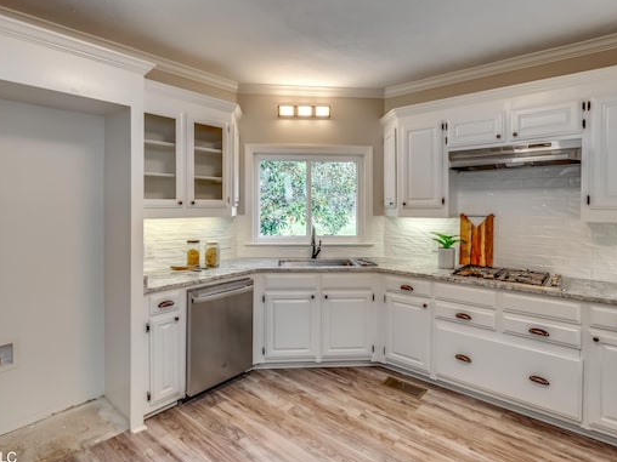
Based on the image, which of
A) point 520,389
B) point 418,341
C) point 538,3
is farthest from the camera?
point 418,341

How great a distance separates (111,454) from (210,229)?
1919 millimetres

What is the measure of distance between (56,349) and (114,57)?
2.01m

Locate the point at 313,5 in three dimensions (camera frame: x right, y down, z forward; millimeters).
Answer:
(30, -1399, 2207)

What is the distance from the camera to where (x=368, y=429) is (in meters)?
2.45

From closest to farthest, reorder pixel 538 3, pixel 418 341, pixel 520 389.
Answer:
pixel 538 3 < pixel 520 389 < pixel 418 341

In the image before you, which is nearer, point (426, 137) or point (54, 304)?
point (54, 304)

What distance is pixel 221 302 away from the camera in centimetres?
291

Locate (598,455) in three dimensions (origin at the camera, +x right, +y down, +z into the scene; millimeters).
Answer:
(1738, 1350, 2262)

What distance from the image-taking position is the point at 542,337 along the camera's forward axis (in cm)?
253

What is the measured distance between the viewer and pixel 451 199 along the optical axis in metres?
3.26

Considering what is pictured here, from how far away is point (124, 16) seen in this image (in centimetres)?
232

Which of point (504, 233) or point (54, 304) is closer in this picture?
point (54, 304)

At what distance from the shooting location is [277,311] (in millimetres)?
3262

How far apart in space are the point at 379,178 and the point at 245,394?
2430 mm

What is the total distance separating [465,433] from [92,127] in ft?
10.9

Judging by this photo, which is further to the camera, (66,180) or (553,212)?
(553,212)

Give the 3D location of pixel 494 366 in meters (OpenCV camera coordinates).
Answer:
(1.37, 1.00, 2.73)

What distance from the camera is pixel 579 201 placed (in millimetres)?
2871

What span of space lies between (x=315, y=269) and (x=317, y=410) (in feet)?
3.66

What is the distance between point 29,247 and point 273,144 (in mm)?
2261

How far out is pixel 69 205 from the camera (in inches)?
98.6

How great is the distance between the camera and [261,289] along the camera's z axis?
324cm
